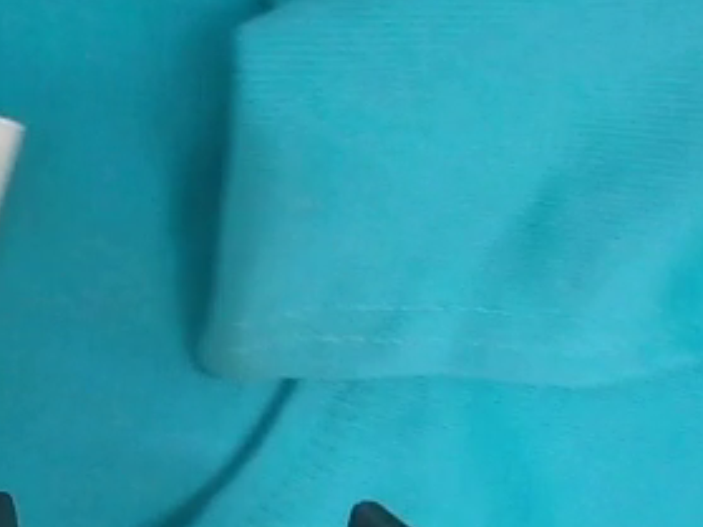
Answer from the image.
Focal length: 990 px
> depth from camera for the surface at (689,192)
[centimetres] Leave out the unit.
16.3
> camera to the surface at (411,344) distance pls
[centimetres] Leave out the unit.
16.5
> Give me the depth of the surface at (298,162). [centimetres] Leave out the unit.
13.9
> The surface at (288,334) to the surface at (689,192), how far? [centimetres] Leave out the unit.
6.4
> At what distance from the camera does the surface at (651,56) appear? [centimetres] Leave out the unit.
14.8
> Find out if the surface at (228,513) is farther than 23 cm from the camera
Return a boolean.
false
